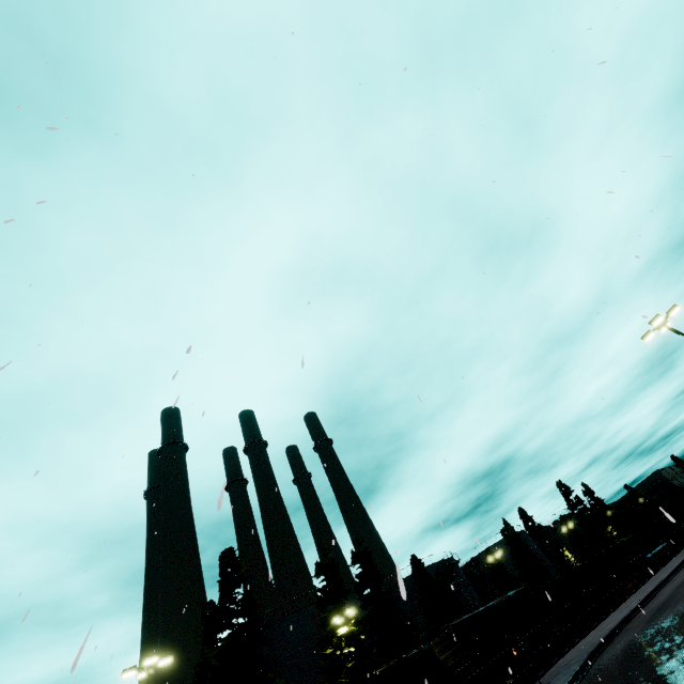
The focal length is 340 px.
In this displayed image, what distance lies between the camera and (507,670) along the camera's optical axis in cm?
2492

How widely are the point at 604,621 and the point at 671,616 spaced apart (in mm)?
16988

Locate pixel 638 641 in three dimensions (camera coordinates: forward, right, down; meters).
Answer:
(18.00, 15.61, 15.78)

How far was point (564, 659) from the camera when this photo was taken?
80.8 feet

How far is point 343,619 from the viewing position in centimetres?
3091

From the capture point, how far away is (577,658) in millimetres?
22094

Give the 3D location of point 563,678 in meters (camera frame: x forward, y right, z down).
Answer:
(19.50, 12.64, 19.16)

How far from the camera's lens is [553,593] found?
3331 centimetres

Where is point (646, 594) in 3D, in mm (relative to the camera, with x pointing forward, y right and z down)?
(29516, 26241, 21814)

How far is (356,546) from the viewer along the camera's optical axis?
39562mm

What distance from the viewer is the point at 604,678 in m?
15.9

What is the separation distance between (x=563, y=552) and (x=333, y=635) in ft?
152

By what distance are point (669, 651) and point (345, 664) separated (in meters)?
25.1

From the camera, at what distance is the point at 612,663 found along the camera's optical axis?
57.0 ft

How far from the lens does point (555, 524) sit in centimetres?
7312
